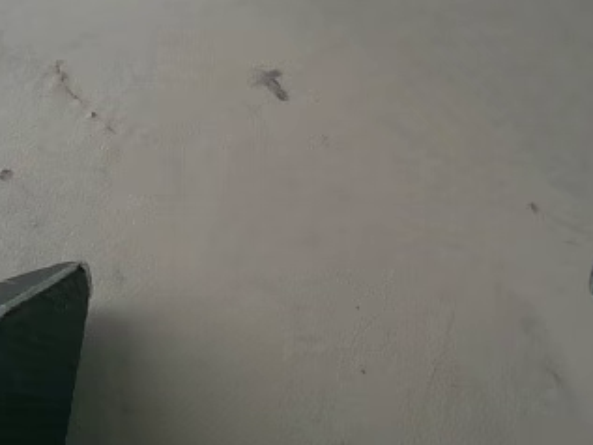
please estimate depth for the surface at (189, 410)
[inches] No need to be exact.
I'd say 4 inches.
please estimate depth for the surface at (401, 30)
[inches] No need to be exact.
I'd say 6 inches.
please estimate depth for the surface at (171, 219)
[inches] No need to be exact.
I'd say 5 inches.
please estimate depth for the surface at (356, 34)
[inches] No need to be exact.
I'd say 6 inches.
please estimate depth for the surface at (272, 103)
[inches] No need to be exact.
I'd say 5 inches.
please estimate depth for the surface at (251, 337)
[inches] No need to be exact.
I'd say 4 inches.
